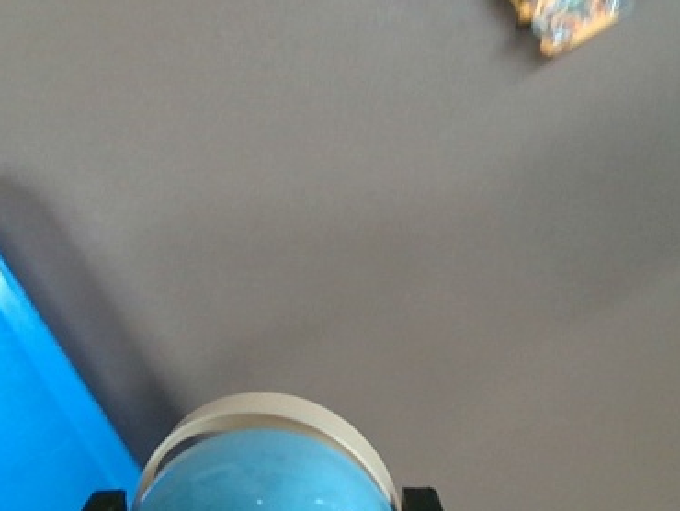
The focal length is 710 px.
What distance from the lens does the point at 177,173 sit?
30.8cm

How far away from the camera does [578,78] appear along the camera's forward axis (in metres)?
0.298

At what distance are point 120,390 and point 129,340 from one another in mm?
25

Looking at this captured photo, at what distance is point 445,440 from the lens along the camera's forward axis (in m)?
0.332

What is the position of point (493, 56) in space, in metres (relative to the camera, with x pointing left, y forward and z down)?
(-0.063, 0.297, -0.082)

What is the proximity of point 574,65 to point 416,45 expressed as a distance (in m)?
0.066

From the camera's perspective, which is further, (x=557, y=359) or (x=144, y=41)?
(x=557, y=359)

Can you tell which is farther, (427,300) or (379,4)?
(427,300)

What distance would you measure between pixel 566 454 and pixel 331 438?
21.9cm

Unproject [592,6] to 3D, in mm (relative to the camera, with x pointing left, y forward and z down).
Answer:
(-93, 267, -92)

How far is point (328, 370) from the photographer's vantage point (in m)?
0.326

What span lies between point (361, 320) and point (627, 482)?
0.147 m

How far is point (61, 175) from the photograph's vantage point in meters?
0.309

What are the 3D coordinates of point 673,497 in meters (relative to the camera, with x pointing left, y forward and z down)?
(-0.156, 0.336, 0.113)

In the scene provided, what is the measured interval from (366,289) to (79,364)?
138 mm

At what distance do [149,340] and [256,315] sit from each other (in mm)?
51

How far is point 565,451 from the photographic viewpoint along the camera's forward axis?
33.2 centimetres

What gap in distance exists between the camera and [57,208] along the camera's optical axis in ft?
1.023

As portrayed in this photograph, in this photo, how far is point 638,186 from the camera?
1.008ft

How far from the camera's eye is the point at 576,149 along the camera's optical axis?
304mm

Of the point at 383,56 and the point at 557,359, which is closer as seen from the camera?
the point at 383,56
